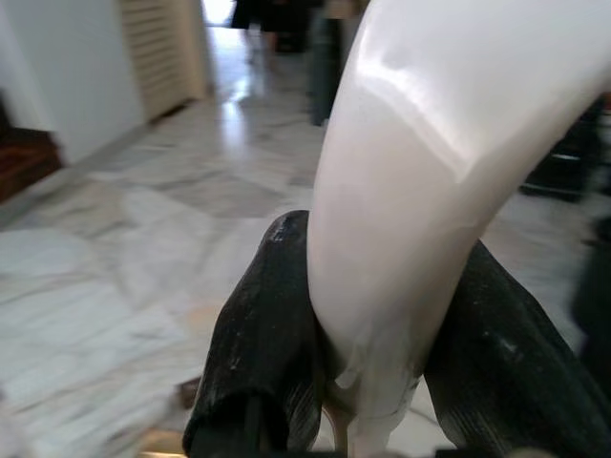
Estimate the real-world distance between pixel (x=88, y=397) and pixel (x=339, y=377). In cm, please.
106.1
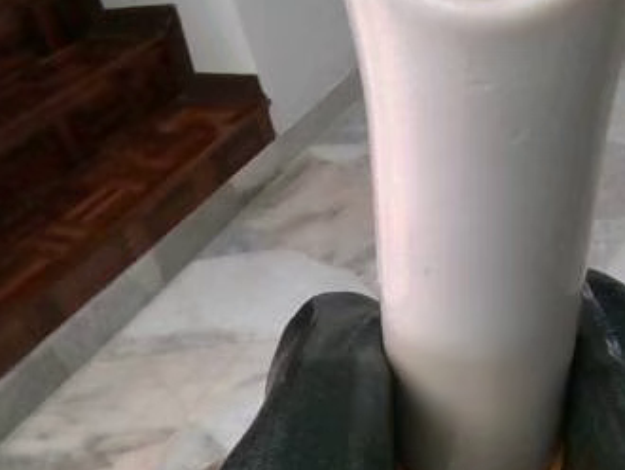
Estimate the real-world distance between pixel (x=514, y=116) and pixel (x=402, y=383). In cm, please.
3.1
